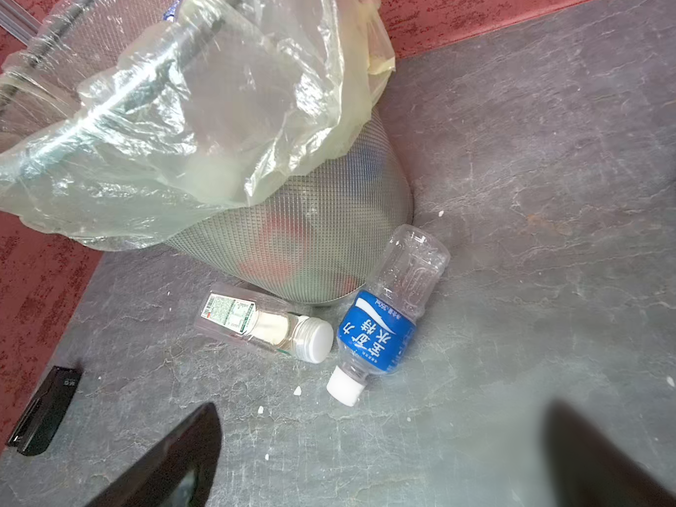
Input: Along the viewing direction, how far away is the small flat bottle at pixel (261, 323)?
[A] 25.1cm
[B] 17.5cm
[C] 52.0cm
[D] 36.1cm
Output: D
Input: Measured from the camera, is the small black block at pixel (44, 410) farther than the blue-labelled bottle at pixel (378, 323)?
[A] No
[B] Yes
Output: B
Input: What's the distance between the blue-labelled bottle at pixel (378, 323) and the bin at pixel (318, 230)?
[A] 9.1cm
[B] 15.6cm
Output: A
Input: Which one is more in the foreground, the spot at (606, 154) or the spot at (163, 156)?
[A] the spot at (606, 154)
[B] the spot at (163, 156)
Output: B
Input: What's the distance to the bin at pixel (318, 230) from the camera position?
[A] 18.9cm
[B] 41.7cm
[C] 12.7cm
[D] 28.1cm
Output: D
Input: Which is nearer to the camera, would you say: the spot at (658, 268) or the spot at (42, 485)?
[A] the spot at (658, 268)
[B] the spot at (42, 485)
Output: A
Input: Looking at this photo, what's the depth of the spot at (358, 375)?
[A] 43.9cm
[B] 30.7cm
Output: B
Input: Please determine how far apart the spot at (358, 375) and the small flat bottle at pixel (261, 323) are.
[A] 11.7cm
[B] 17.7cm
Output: A
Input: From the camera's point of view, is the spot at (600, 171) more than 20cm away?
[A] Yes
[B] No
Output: A
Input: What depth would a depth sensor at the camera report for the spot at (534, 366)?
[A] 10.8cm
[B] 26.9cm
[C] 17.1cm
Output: B
